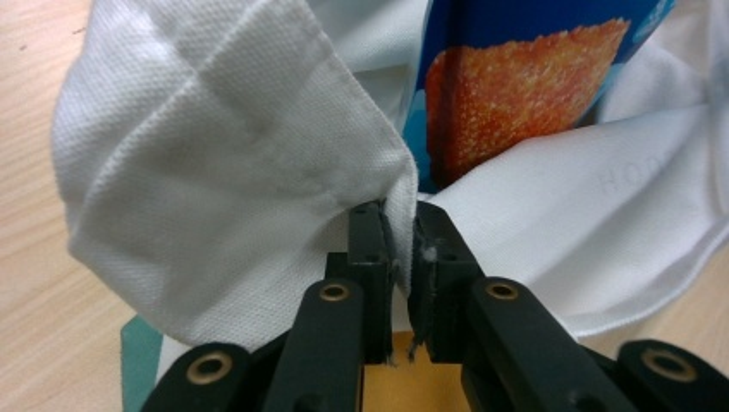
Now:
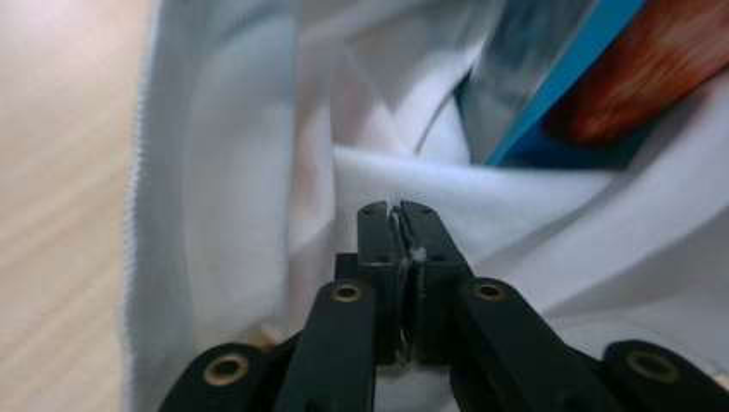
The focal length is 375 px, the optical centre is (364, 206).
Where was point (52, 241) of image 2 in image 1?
[51, 239]
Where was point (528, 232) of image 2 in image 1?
hidden
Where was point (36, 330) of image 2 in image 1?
[18, 307]
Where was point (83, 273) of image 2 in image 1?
[69, 266]
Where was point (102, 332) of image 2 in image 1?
[72, 314]
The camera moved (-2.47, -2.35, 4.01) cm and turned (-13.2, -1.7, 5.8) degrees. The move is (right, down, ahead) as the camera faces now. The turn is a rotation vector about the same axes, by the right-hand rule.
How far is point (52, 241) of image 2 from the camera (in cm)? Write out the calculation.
Same point in image 1: (51, 239)
Lens distortion: small
Without the rotation = (51, 239) rotated by (13.2, 1.7, -5.8) degrees = (71, 183)
Disparity in y = 183 - 241 = -58 px
Pixels from centre = 183 - 206 = -23 px
Depth = (focal length * move down - pixels from centre * move ahead) / disparity = (375 * (-2.35) - (-23) * 4.01) / (-58) = (-881.25 - (-92.23)) / (-58) = -789.02 / (-58) = 13.6 cm
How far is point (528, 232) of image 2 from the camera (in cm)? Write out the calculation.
Same point in image 1: hidden, so can't triangulate
Depth: about 11.9 cm
